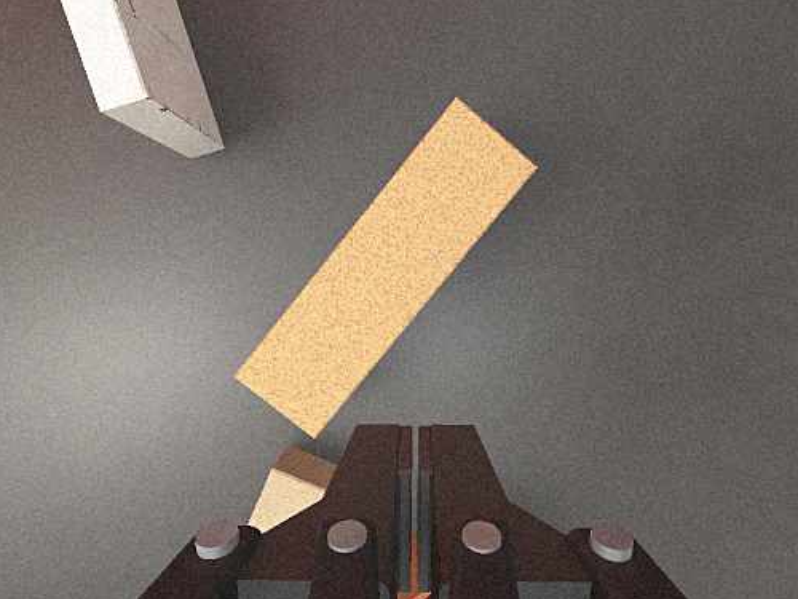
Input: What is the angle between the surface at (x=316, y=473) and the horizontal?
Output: 90 deg
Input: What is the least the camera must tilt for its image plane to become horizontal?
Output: 4 deg
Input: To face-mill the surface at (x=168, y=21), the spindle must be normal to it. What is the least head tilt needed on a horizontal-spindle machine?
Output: 0 deg
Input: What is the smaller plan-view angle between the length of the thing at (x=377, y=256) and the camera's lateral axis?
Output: 51 deg
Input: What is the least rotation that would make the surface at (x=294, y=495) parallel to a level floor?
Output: 0 deg
